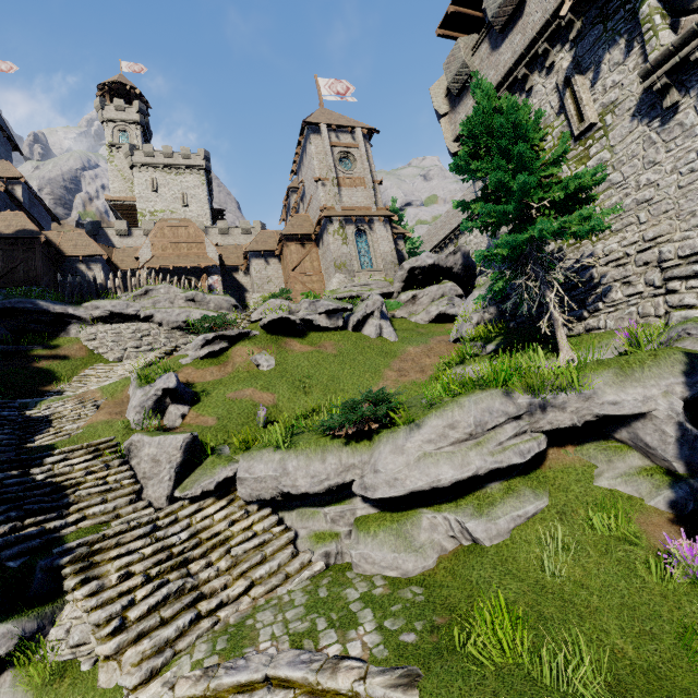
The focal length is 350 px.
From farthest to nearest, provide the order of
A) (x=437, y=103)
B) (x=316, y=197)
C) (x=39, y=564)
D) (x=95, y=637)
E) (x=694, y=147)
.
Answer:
(x=316, y=197), (x=437, y=103), (x=694, y=147), (x=39, y=564), (x=95, y=637)

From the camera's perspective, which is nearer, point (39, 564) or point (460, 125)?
point (39, 564)

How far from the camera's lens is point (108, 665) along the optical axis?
5.44 meters

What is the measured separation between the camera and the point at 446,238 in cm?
4019

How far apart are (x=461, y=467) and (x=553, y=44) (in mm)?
15949

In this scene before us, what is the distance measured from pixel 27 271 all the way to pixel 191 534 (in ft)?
88.8

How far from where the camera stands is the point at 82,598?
6203 millimetres

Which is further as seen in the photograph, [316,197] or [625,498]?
[316,197]

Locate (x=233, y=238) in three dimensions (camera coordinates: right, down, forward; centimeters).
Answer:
(-1586, -1525, 4809)

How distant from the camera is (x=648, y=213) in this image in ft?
35.6

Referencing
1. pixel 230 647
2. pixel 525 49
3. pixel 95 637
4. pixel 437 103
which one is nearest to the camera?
pixel 230 647

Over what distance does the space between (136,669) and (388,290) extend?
24.3 metres

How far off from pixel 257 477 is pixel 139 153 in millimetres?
60759

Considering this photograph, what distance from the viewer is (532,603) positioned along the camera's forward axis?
484cm

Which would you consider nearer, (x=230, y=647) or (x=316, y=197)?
(x=230, y=647)

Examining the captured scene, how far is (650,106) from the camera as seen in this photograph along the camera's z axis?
1045cm

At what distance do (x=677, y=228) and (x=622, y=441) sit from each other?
7.75 metres

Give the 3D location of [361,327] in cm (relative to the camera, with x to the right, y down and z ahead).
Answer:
(72, -123, 2014)

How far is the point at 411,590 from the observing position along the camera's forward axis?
6.01 meters

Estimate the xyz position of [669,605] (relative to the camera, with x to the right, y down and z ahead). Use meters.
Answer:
(4.05, 3.25, 4.42)

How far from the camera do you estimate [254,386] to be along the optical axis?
14.2 m

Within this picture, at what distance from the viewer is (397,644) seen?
478cm

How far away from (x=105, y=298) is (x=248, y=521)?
67.5ft
